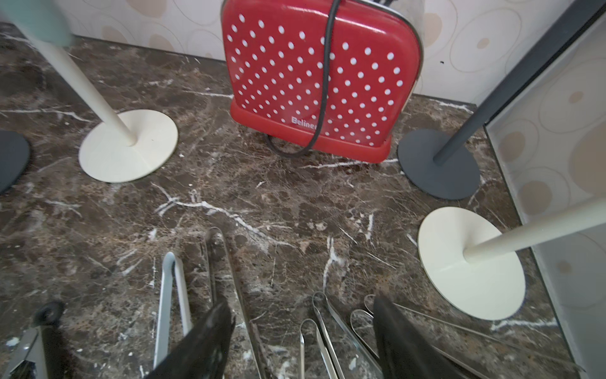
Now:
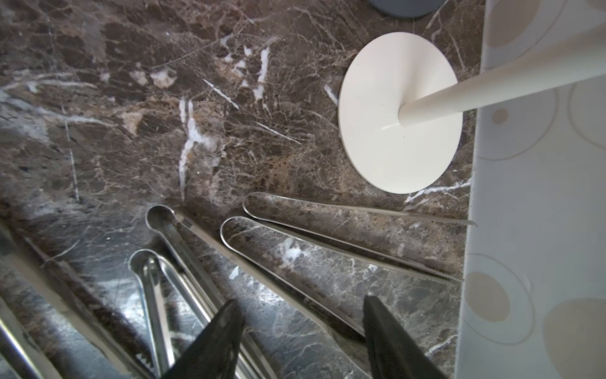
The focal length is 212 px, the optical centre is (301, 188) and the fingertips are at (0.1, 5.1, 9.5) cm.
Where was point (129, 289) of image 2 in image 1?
[284, 356]
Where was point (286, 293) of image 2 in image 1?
out of view
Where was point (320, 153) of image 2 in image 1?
[409, 276]
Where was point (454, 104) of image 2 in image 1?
[506, 245]
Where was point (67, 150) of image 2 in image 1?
[273, 257]
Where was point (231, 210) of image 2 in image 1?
[352, 309]
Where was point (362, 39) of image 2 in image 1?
[426, 210]
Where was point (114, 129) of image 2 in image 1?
[295, 249]
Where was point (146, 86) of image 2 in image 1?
[313, 229]
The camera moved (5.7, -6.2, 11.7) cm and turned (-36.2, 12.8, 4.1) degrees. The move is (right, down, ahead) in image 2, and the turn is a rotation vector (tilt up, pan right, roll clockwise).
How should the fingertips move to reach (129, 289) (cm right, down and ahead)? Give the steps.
Same point in image 1: (284, 356)
Lens distortion: small
Corrected for the turn = (284, 356) rotated by (36.2, -12.8, -4.1) degrees = (248, 200)
Disparity in x = 248 - 129 = 119 px
Pixels from centre = 248 - 301 = -53 px
Depth = (focal length * move right - pixels from centre * move ahead) / disparity = (212 * 5.7 - (-53) * 11.7) / 119 = (1208.4 - (-620.1)) / 119 = 1828.5 / 119 = 15.4 cm
Right of the camera ≈ -12.6 cm
Down from the camera ≈ 6.9 cm
Offset = (right, down, depth) - fingertips = (-12.6, 6.9, 15.4) - (0.1, 5.1, 9.5) = (-12.7, 1.8, 5.9) cm
If I closed now, would that point be between the fingertips? no
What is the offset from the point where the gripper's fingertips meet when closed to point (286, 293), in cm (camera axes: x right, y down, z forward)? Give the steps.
Same point in image 1: out of view, so can't triangulate
Depth by eye ≈ 18.5 cm
Right of the camera ≈ -1.4 cm
Down from the camera ≈ 8.6 cm
Offset = (right, down, depth) - fingertips = (-1.4, 8.6, 18.5) - (0.1, 5.1, 9.5) = (-1.5, 3.5, 9.0) cm
If I closed now, would that point be between the fingertips? no
